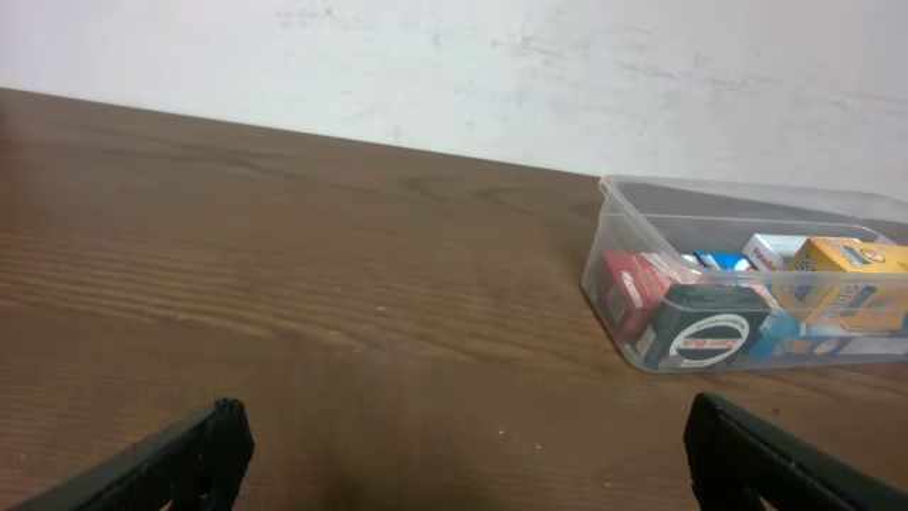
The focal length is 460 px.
Q: If the gripper were to line up with the container at (695, 318), would it shift left or right?
A: From what I can see, right.
Q: how much further does the gripper need to advance to be level with the container at (695, 318)
A: It's 178 mm.
